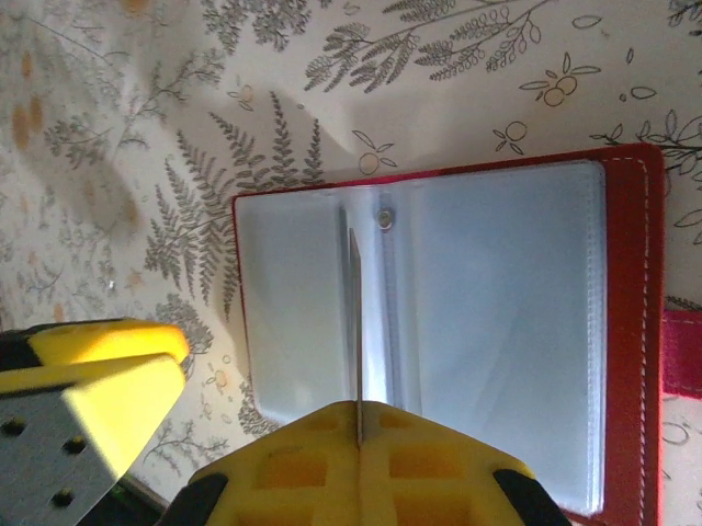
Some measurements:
For the surface at (331, 423) and the surface at (588, 307), whose distance to the camera is larger?
(a) the surface at (331, 423)
(b) the surface at (588, 307)
(b)
I'd like the distance from the camera to the surface at (55, 115).
(a) 487 mm
(b) 315 mm
(c) 753 mm
(b)
For the surface at (217, 480) and the surface at (10, 367), whose distance to the camera is larger?
(a) the surface at (10, 367)
(b) the surface at (217, 480)
(a)
